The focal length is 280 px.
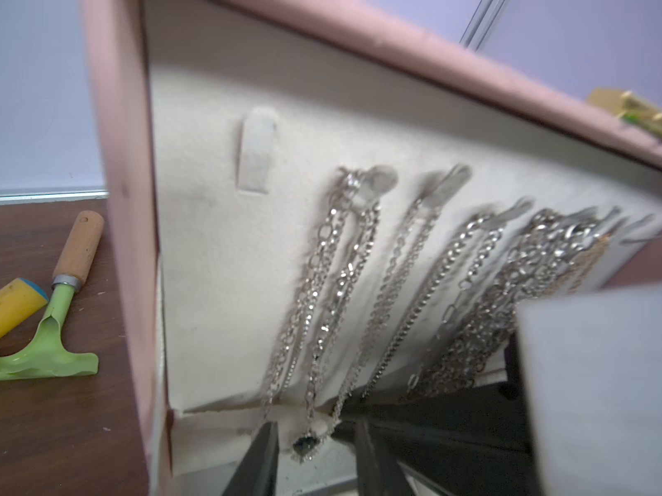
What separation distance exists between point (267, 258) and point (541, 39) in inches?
23.15

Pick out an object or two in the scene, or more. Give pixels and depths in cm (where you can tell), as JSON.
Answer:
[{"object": "wooden handle", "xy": [58, 339], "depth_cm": 20.1}, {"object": "dark pendant", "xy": [305, 444]}]

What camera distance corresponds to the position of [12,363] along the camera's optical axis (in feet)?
0.59

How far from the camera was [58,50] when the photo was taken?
0.26 meters

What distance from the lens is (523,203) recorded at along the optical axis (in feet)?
0.31

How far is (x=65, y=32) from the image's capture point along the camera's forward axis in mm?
259

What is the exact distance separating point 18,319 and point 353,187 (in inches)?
10.80

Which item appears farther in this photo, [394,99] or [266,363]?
[266,363]

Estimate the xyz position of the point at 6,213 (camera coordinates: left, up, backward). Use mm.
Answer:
(338, 34, -270)

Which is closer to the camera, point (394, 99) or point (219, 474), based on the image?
point (394, 99)

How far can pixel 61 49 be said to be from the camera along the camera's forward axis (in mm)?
264

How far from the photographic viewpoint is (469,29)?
20.22 inches

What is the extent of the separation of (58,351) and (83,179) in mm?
227

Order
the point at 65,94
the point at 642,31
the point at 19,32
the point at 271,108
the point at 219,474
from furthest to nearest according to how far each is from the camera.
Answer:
1. the point at 642,31
2. the point at 65,94
3. the point at 19,32
4. the point at 219,474
5. the point at 271,108

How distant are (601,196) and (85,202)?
1.452 ft

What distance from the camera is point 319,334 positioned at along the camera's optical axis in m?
0.10

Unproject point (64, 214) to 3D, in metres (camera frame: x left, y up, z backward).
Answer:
(0.298, 0.035, -0.293)

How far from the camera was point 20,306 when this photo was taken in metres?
0.19
